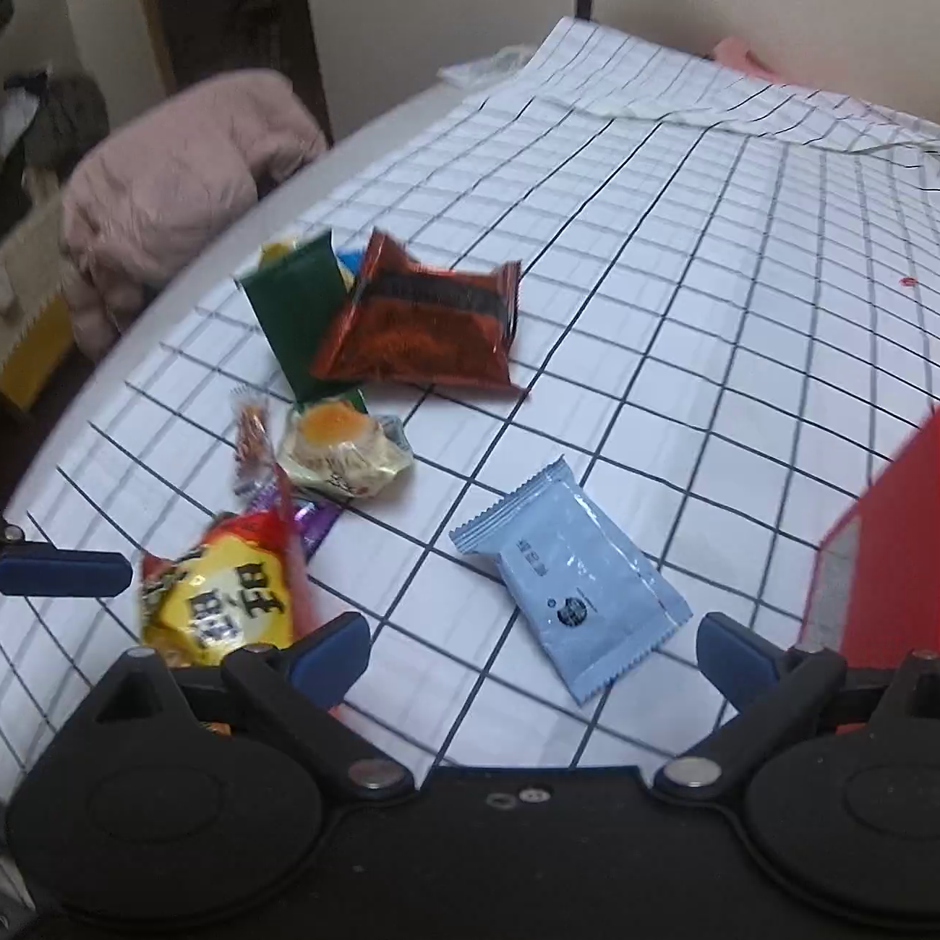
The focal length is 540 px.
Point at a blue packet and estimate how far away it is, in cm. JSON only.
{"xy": [569, 571], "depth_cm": 21.0}
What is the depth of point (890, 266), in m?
0.368
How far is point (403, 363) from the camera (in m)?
0.256
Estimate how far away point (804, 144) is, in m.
0.501
